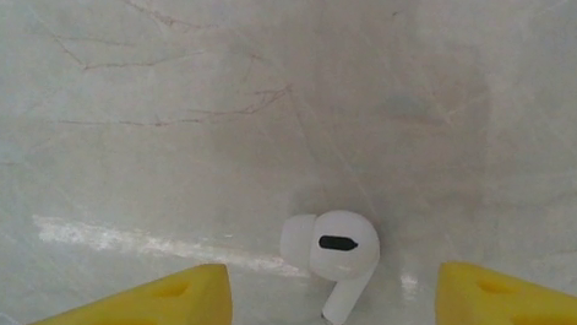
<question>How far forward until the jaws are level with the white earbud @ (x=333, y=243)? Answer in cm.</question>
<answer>About 1.2 cm.</answer>
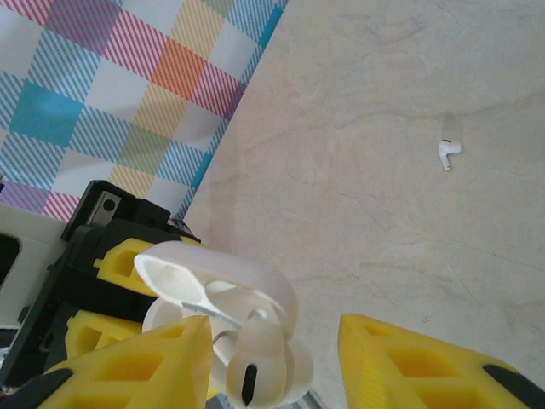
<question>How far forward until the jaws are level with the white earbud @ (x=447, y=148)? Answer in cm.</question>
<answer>About 28.3 cm.</answer>
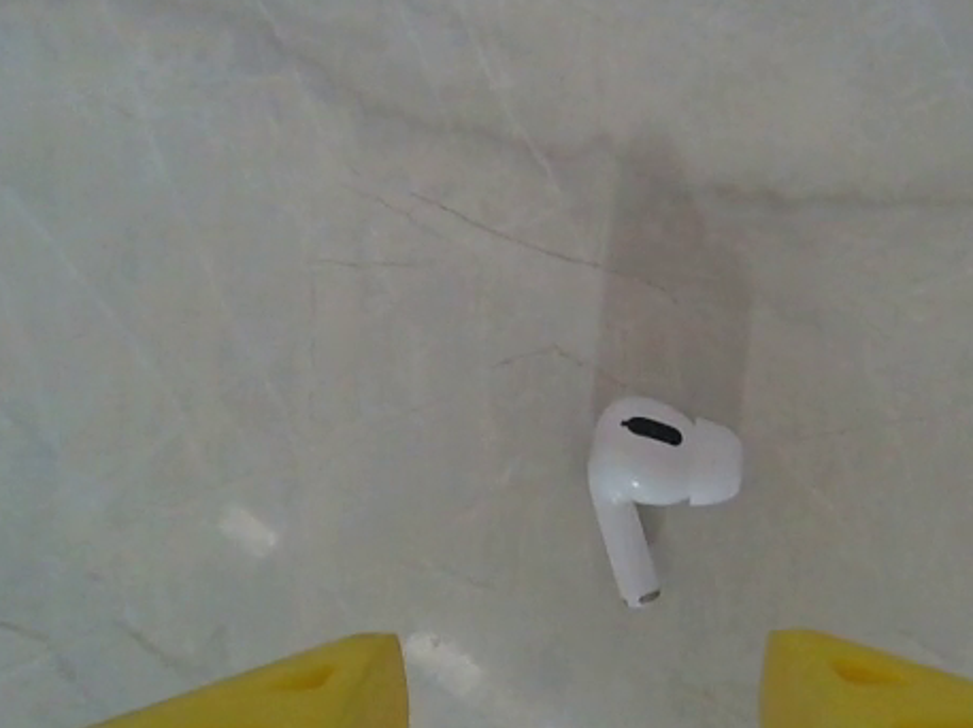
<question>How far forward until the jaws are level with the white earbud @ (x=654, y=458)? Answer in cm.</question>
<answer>About 3.5 cm.</answer>
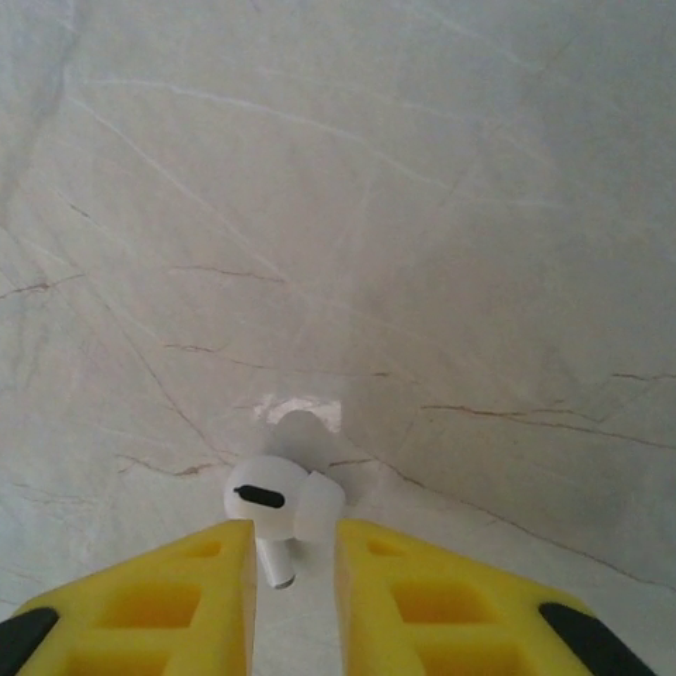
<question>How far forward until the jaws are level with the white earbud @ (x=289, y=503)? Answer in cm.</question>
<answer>About 1.2 cm.</answer>
